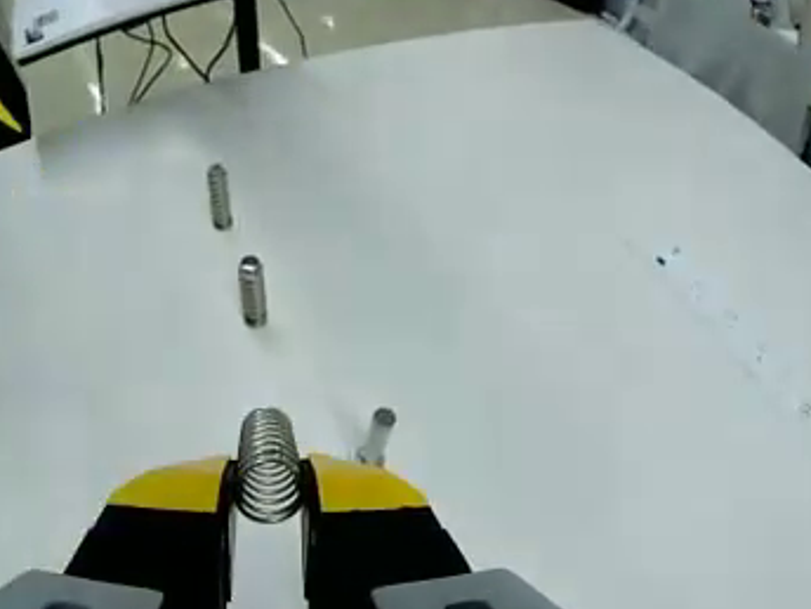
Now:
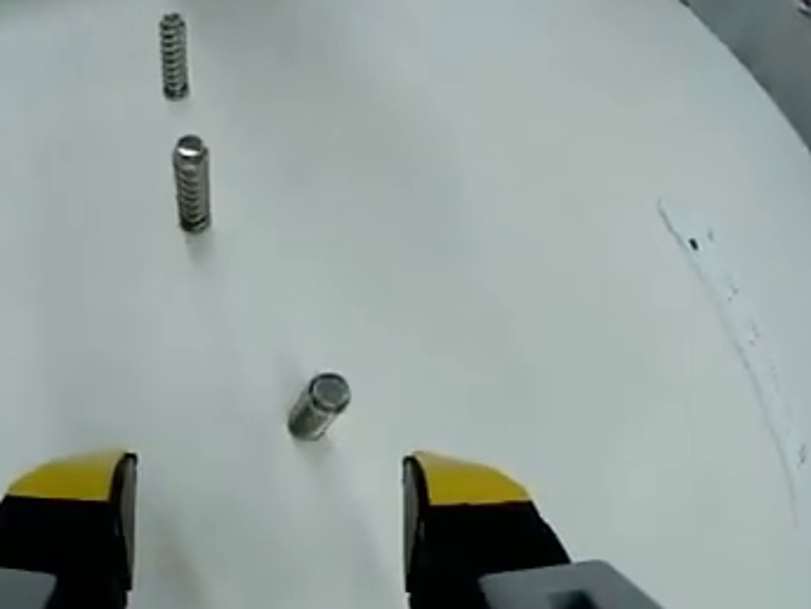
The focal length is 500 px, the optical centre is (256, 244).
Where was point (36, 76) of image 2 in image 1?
[107, 225]
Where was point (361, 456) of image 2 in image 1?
[412, 467]
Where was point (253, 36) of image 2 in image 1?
[276, 172]
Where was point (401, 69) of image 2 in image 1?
[397, 177]
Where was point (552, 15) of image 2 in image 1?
[518, 95]
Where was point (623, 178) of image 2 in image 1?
[594, 220]
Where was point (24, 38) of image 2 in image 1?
[88, 194]
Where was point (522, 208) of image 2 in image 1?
[509, 266]
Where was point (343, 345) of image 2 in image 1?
[384, 391]
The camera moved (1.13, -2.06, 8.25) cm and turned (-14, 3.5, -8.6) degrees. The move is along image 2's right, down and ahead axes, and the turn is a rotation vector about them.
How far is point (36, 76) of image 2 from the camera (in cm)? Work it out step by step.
In image 1: (107, 225)
Lens distortion: too large to triangulate
Estimated depth ≈ 31.5 cm
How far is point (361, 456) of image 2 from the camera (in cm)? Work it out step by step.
In image 1: (412, 467)
Lens distortion: too large to triangulate
Estimated depth ≈ 19.8 cm
